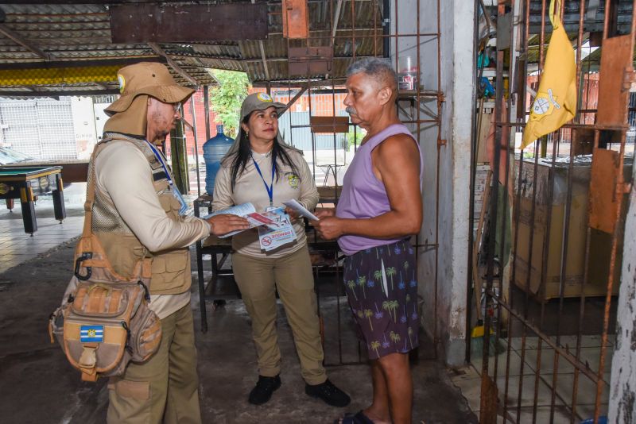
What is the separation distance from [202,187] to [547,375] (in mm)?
13600

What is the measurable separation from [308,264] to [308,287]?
149 mm

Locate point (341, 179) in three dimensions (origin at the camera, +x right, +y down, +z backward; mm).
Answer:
(506, -712, -10328)

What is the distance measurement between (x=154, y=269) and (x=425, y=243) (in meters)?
2.38

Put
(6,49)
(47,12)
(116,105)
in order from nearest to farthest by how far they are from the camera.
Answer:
(116,105)
(47,12)
(6,49)

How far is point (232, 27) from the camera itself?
497 centimetres

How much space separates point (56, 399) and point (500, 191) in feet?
11.3

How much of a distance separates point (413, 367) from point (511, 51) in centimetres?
226

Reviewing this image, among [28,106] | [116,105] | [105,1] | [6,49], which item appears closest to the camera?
[116,105]

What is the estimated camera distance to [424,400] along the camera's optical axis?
3098 millimetres

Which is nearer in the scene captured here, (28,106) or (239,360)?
(239,360)

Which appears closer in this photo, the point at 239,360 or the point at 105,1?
the point at 239,360

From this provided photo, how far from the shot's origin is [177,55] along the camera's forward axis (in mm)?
7445

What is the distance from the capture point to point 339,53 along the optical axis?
745 cm

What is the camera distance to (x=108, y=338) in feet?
6.25

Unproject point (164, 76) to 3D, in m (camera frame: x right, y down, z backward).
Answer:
(-0.68, -0.60, -2.12)

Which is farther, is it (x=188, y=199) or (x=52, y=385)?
(x=188, y=199)

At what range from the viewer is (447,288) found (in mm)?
3420

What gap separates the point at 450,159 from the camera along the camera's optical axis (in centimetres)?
327

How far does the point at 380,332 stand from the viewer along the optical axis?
235 cm

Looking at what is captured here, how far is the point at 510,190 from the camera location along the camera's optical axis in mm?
3590

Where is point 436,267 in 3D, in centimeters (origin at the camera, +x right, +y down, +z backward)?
(87, 41, -351)

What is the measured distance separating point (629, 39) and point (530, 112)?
449 millimetres
